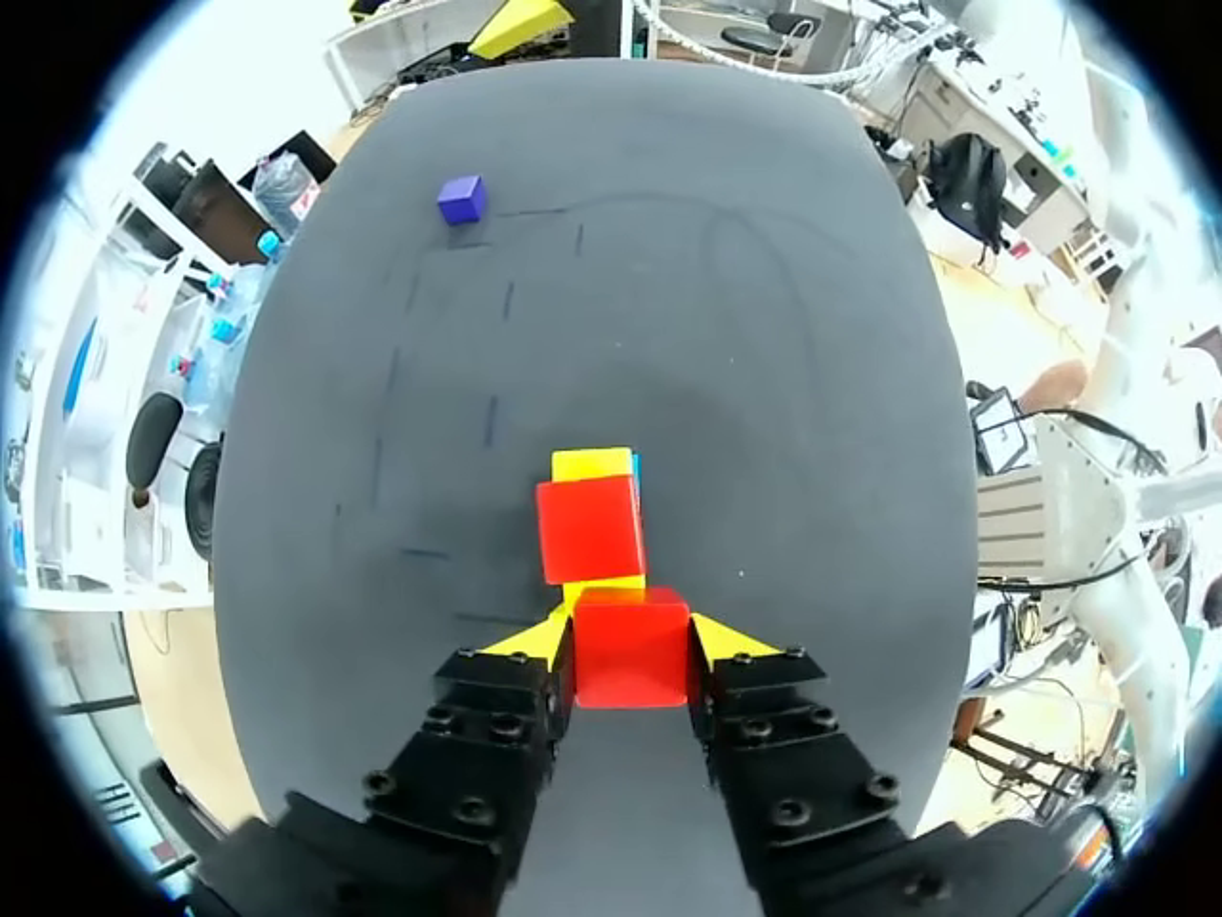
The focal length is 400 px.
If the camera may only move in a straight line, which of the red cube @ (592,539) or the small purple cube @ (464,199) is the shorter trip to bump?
the red cube

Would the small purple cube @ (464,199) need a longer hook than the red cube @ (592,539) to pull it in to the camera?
yes

